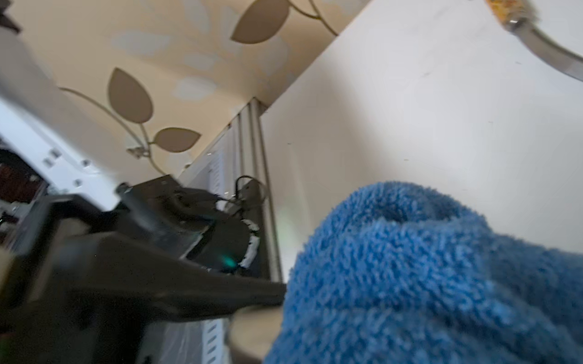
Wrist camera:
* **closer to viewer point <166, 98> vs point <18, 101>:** Point <18, 101>.
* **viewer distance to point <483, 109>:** 0.242m.
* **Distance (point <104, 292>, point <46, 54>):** 0.585m.
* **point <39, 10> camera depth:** 0.508m.
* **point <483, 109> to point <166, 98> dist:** 0.556m.
